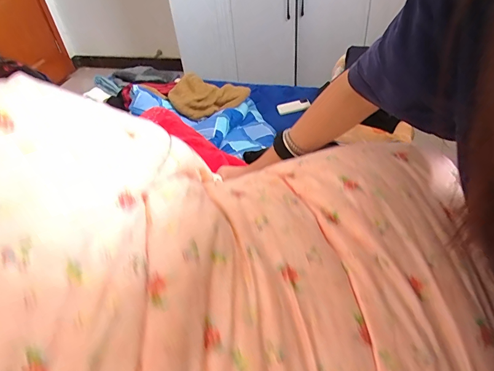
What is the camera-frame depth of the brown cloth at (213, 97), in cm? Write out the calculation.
Edge pixels: (171, 89), (237, 106)
Real size across the line of sight ≈ 28.9 cm
Apparent size = √((237 - 171)² + (106 - 89)²) = 68 px
Focal length ≈ 360 px
Depth = focal length × real size / apparent size = 360 × 28.9 / 68 = 153.0 cm
